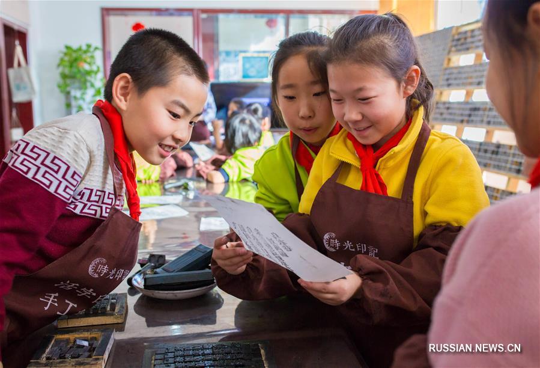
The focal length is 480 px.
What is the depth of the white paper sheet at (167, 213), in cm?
190.3
